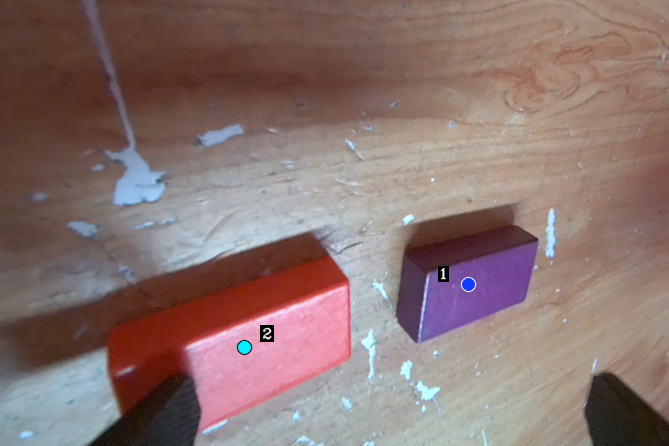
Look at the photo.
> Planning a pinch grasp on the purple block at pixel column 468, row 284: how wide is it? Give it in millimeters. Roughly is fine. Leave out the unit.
32
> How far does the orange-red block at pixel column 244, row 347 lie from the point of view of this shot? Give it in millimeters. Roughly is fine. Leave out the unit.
101
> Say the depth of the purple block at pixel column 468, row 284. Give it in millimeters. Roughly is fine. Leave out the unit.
148
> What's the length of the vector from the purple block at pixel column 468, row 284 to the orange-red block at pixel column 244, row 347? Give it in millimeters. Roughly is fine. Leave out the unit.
81
